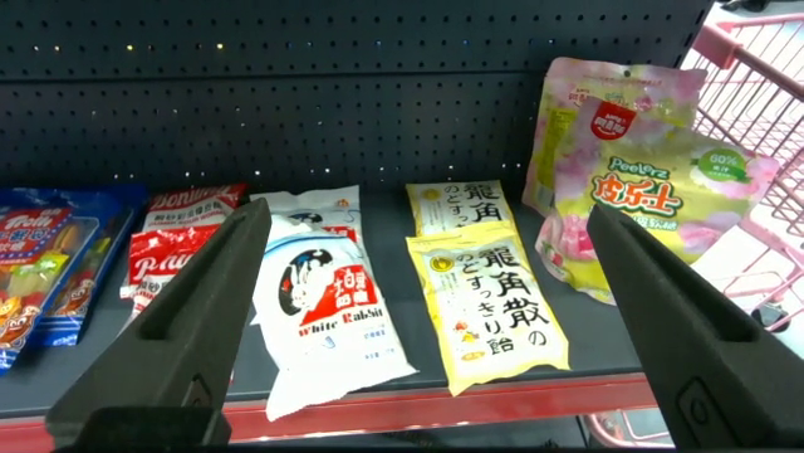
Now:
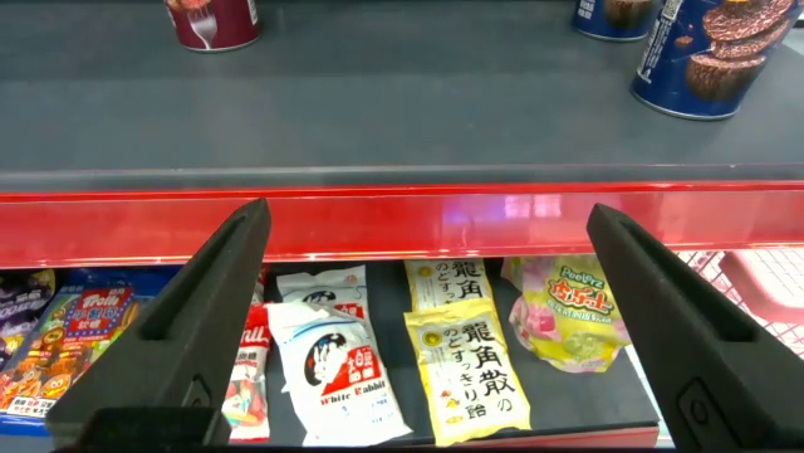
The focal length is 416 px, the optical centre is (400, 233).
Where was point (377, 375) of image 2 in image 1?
[372, 301]
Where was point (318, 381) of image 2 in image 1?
[296, 309]
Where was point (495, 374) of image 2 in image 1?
[523, 303]
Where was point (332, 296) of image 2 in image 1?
[317, 218]
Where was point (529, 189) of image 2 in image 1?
out of view
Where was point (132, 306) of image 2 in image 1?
[69, 228]
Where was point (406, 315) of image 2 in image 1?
[409, 239]
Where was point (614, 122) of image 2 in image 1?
out of view
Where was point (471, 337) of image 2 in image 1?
[491, 262]
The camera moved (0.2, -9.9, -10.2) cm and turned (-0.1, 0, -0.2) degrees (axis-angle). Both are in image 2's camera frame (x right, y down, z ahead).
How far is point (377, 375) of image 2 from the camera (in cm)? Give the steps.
Same point in image 1: (372, 301)
Lens distortion: small
Without the rotation = (372, 301) rotated by (0.1, 0, 0.2) degrees = (372, 300)
Shift in y = 300 − 375 = -75 px
Pixels from centre = 300 − 233 = 67 px
Depth = (focal length × move down − pixels from centre × move ahead) / shift = (416 × (-9.9) − 67 × (-10.2)) / (-75) = (-4118.4 − (-683.4)) / (-75) = -3435 / (-75) = 45.8 cm
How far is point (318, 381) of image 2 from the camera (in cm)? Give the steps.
Same point in image 1: (296, 309)
Lens distortion: small
Without the rotation = (296, 309) rotated by (0.1, 0, 0.2) degrees = (296, 308)
Shift in y = 308 − 381 = -73 px
Pixels from centre = 308 − 233 = 75 px
Depth = (focal length × move down − pixels from centre × move ahead) / shift = (416 × (-9.9) − 75 × (-10.2)) / (-73) = (-4118.4 − (-765)) / (-73) = -3353.4 / (-73) = 45.9 cm
